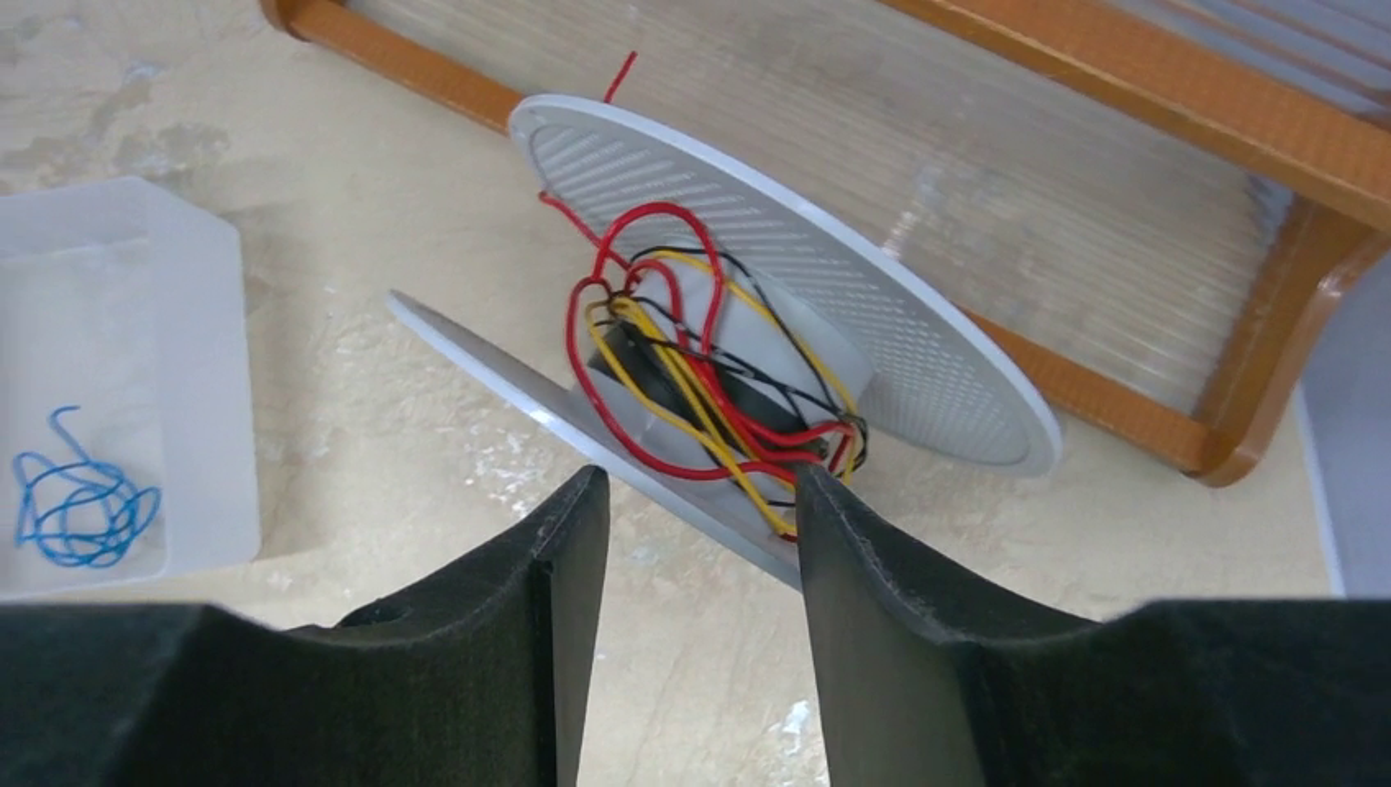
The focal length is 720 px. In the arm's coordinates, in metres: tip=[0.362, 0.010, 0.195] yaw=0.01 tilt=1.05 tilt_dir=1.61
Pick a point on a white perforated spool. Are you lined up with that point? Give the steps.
White perforated spool: pixel (566, 127)
Spot straight below the gripper: (726, 496)
Error right in the image: about -0.032 m
Error up in the image: about 0.084 m
Image right, in the arm's axes = (cos(yaw), sin(yaw)) = (cos(0.01), sin(0.01)) = (1.000, 0.010)
Image up, in the arm's axes = (-sin(yaw), cos(yaw)) = (-0.010, 1.000)
Move = error right * image right + error up * image up = -0.032 * (1.000, 0.010) + 0.084 * (-0.010, 1.000) = (-0.033, 0.084) m
Target = tip + move = (0.362, 0.010) + (-0.033, 0.084) = (0.329, 0.094) m
Distance to move = sqrt((-0.033)^2 + 0.084^2) = 0.090 m
Lined up (within 0.02 m)? 0.090 >= 0.02, so no
